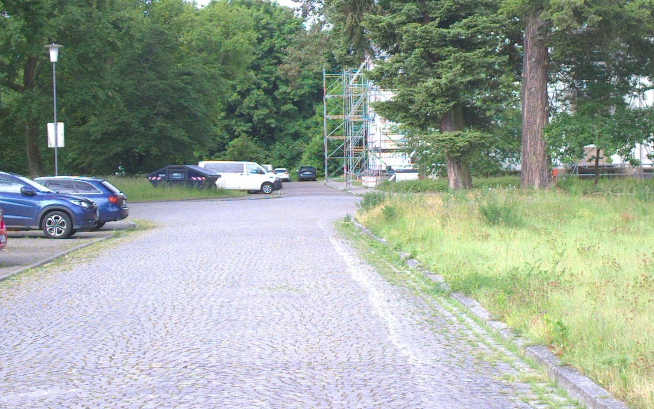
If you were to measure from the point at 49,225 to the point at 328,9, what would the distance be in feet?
66.3

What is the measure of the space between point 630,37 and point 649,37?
0.73 meters

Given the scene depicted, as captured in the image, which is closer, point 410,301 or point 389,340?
point 389,340

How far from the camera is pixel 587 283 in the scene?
16732 millimetres

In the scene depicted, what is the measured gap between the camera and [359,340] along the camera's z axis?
13.1 meters

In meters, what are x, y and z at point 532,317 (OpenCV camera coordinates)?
(1.92, 1.05, 13.75)

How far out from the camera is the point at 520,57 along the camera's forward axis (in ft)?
150

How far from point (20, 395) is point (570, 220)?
73.8 ft

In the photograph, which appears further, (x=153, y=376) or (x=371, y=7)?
(x=371, y=7)

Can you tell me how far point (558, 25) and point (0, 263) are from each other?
79.9 feet

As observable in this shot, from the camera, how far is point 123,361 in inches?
466

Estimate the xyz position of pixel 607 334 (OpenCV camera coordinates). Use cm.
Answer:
(223, 103, 1168)

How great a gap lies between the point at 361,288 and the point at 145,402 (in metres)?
8.96

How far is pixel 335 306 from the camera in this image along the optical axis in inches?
636

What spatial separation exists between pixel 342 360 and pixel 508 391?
1.77 m

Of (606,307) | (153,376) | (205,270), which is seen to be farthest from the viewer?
(205,270)

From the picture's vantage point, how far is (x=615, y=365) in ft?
34.1

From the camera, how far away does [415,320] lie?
586 inches

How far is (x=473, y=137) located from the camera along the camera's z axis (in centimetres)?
4550

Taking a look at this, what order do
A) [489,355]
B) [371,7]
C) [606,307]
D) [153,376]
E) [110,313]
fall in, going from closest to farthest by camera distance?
[153,376]
[489,355]
[606,307]
[110,313]
[371,7]

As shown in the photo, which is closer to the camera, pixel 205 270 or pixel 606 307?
pixel 606 307

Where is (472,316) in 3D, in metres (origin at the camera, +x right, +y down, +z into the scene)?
(1.52, 1.17, 15.38)

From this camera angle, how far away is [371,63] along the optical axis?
47.7m
